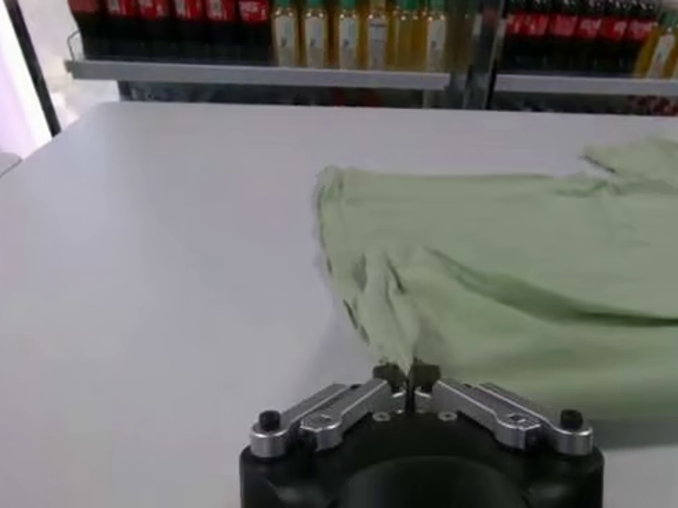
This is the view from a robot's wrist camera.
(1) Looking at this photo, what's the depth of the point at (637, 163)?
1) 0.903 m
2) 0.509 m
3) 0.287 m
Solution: 2
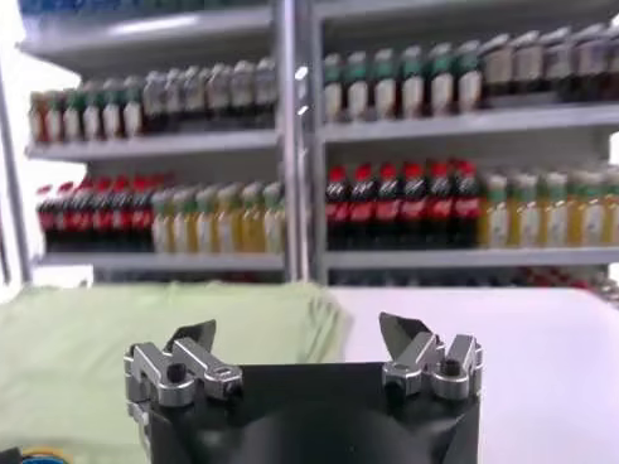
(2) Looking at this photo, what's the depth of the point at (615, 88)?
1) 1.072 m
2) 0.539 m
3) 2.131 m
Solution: 1
